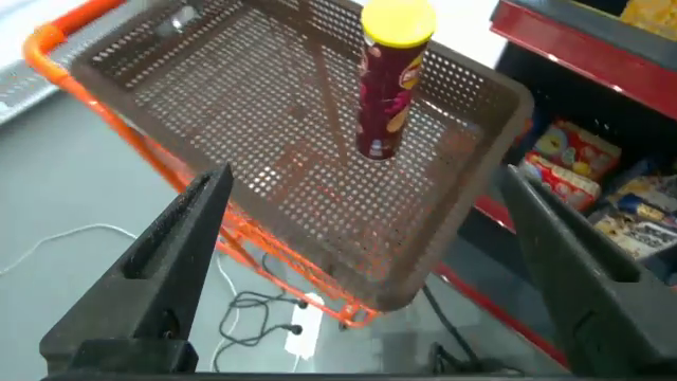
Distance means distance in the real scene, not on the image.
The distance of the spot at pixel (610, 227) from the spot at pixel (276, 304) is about 945 millimetres.
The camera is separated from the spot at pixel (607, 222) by 640 millimetres.
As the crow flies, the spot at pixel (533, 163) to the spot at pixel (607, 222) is 188 millimetres.
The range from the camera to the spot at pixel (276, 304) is 1169 millimetres.
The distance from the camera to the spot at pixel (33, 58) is 425 millimetres.
